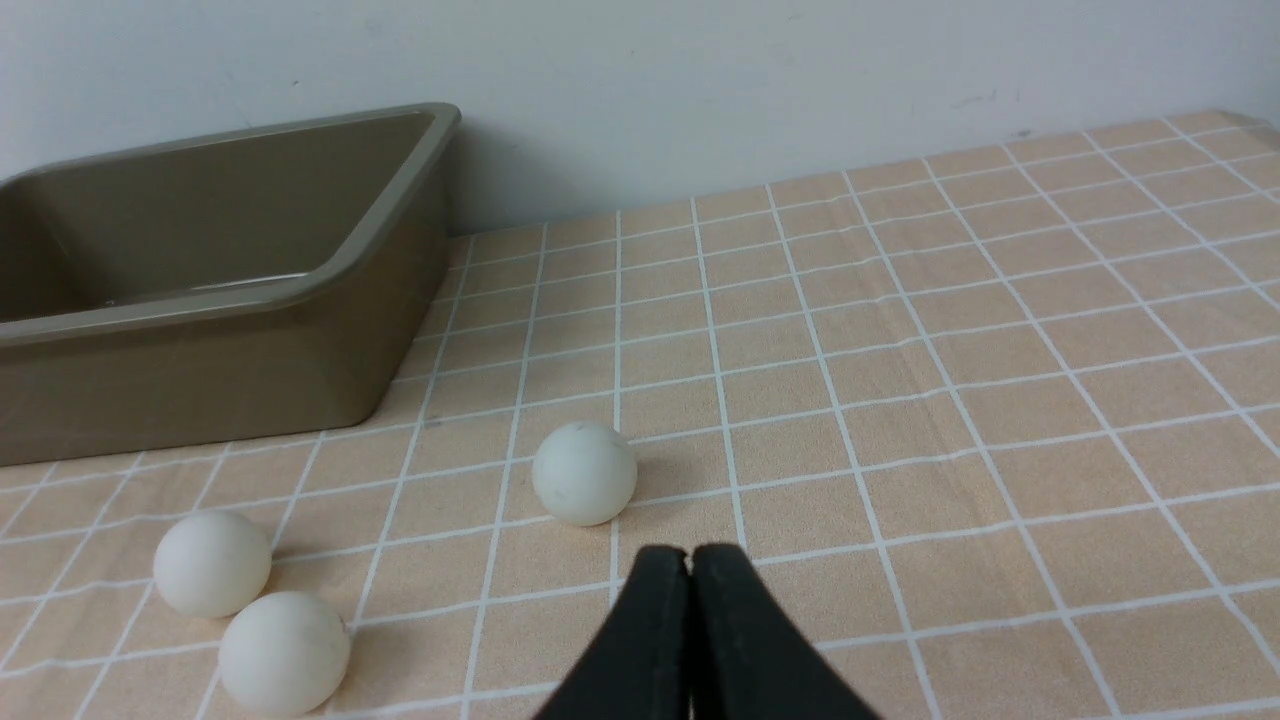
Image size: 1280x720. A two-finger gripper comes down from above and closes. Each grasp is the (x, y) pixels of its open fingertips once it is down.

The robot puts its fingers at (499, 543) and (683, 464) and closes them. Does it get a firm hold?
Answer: Yes

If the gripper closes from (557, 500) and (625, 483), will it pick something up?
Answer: No

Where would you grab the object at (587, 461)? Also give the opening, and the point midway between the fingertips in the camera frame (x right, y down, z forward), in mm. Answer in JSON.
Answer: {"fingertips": [[488, 537], [691, 462]], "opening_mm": 83, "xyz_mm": [-26, 48, 351]}

